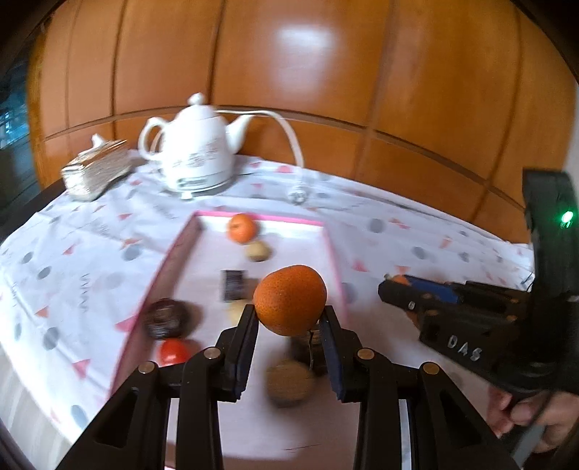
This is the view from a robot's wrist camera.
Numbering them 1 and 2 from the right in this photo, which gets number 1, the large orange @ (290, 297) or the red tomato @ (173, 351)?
the large orange
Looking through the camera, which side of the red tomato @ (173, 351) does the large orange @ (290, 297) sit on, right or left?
right
